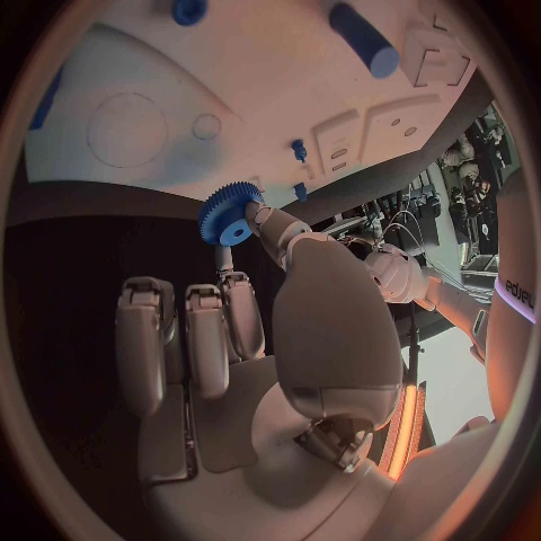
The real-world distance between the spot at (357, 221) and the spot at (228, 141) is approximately 166.4 cm.
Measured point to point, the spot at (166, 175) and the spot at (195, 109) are 7.0 cm apart.
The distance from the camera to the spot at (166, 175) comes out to 12.3 cm.
